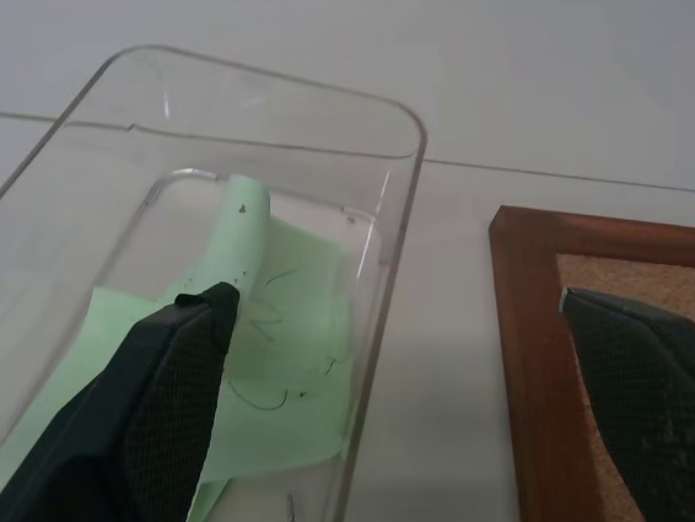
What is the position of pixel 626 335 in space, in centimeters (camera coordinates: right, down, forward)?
(4.6, 1.3, 7.8)

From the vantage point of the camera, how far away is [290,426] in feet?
0.460

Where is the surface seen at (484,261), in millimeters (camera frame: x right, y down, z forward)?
(54, 0, 188)

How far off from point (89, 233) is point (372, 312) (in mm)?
108

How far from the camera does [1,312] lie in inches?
6.23

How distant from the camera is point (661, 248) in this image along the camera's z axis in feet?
0.601

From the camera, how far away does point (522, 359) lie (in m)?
0.158

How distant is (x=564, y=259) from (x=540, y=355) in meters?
0.044

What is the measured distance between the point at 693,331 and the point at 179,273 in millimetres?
155

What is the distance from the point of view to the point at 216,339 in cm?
9.1

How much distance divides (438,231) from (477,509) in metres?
0.101

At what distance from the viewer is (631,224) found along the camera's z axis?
7.41 inches

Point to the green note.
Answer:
(280, 353)

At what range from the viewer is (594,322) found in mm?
89

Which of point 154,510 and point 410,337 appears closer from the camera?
point 154,510

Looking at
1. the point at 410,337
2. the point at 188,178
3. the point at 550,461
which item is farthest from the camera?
the point at 188,178

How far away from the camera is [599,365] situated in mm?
88

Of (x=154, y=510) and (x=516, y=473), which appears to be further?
(x=516, y=473)

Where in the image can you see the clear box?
[275, 98]
